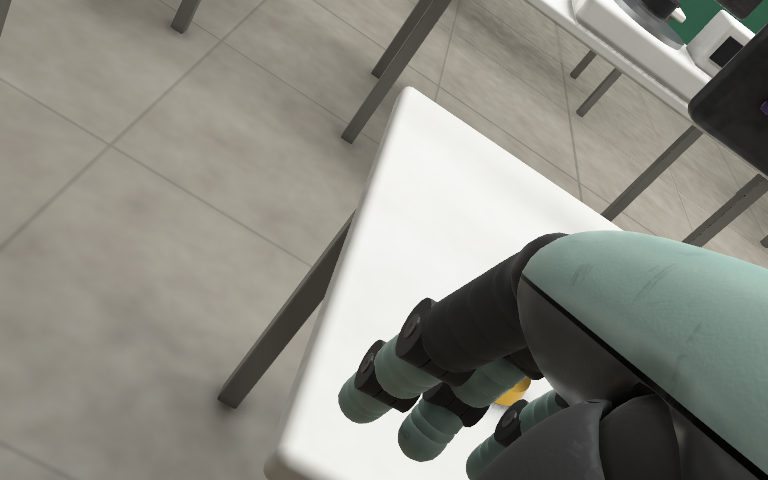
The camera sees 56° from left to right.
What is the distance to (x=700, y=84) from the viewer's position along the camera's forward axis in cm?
209.6

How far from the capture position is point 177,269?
5.230 ft

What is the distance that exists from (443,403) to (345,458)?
348 mm

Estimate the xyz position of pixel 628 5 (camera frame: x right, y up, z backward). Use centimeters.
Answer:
(70.2, 67.3, -207.0)

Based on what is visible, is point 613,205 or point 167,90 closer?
point 167,90

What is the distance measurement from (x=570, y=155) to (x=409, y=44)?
1621mm

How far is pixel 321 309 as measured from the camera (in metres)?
0.652

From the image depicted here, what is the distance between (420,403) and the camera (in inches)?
7.93

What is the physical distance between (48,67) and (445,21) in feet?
8.318

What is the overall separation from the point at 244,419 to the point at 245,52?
4.713ft

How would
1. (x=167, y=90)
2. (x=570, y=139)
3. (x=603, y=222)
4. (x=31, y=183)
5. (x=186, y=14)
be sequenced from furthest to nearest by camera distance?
(x=570, y=139), (x=186, y=14), (x=167, y=90), (x=31, y=183), (x=603, y=222)

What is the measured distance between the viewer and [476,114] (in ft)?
10.627

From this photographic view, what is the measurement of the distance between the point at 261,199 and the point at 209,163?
166mm

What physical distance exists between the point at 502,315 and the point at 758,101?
85.1 centimetres

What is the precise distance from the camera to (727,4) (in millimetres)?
2474

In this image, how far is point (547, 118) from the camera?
3.763 m

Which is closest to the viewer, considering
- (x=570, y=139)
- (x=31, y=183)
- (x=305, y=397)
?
(x=305, y=397)

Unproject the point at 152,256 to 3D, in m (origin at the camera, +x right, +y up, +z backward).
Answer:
(-0.507, -0.036, -1.579)

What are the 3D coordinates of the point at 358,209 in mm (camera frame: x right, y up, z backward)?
(-28, 33, -790)

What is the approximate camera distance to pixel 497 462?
0.083 meters

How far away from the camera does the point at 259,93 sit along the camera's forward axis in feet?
7.577

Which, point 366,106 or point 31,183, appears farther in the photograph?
point 366,106

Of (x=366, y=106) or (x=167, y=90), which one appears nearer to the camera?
(x=167, y=90)
